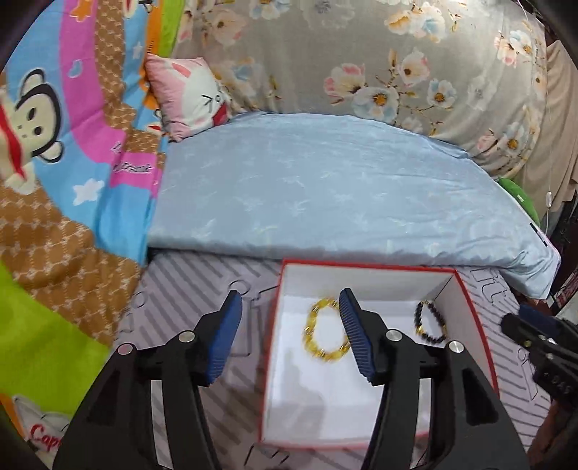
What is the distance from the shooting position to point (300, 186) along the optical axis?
1.367ft

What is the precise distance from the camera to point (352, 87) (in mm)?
786

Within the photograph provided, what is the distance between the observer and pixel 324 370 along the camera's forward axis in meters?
0.198

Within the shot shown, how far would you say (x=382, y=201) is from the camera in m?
0.404

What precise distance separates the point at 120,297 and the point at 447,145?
4.340 feet

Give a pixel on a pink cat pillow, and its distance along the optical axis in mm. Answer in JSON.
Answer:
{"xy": [188, 94], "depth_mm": 587}

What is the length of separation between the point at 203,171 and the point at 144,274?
262mm

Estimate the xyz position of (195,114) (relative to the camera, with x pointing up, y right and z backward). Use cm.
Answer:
(41.8, -32.5, -63.9)

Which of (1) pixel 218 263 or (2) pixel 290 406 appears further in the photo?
(1) pixel 218 263

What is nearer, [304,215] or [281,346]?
[281,346]

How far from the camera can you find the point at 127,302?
243mm

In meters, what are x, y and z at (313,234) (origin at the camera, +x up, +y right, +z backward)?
(0.000, 0.034, -0.315)

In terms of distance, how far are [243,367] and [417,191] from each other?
499mm

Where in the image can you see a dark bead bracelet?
[430, 322]

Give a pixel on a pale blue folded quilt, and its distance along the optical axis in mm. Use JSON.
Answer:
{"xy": [325, 188], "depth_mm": 421}

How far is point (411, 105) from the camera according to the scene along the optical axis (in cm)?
79.5

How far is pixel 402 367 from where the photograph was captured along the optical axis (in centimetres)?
5.5

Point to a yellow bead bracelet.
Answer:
[318, 334]

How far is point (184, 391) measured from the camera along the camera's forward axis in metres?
0.047

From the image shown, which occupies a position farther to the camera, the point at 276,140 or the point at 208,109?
the point at 208,109

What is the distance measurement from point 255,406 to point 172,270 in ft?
0.708
